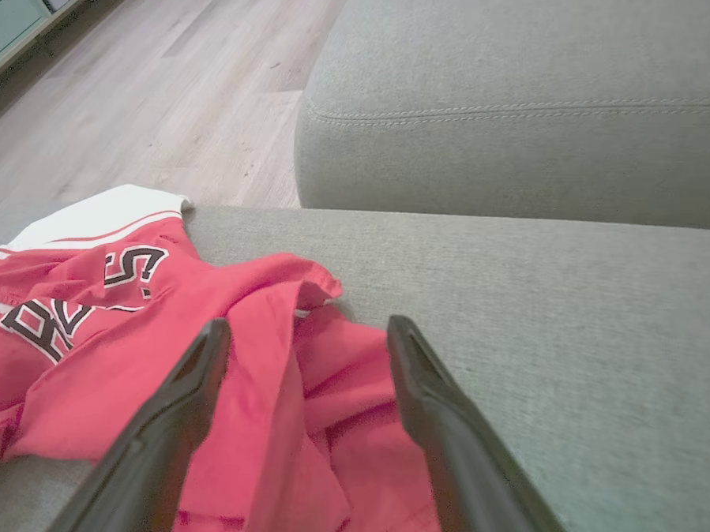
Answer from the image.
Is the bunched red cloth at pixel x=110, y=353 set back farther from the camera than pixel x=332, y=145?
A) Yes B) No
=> B) No
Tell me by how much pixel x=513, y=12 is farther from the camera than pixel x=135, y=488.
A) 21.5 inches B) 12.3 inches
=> B) 12.3 inches
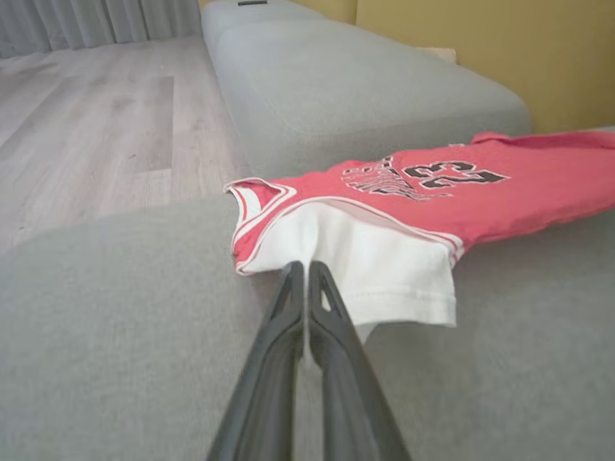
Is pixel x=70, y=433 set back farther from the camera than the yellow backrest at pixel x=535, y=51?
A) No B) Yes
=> A) No
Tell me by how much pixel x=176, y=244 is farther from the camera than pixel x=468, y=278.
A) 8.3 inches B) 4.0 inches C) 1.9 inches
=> C) 1.9 inches
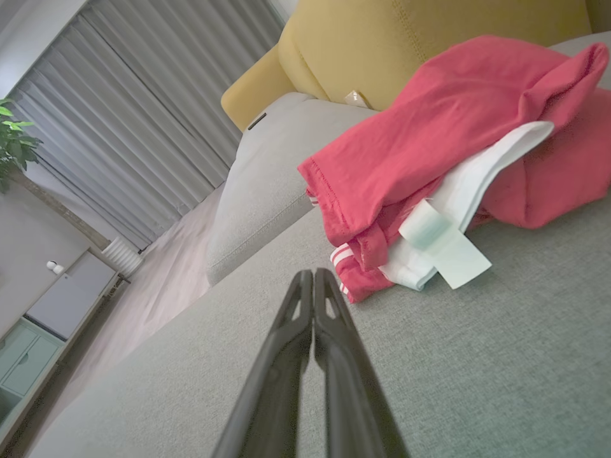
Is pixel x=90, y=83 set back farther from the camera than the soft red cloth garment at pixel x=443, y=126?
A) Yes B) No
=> A) Yes
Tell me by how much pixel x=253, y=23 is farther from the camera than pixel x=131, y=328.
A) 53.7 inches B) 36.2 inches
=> A) 53.7 inches
